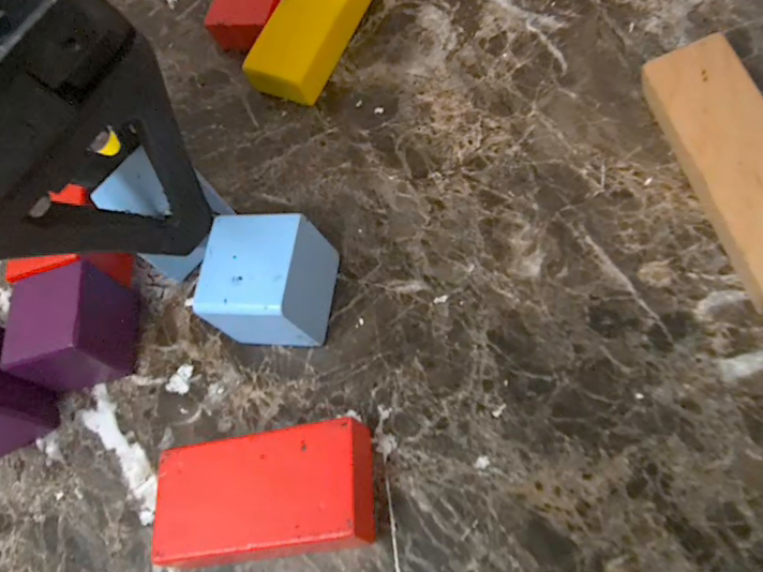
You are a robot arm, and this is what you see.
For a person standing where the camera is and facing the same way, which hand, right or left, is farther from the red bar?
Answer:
Right
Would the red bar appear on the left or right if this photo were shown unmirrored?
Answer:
Left
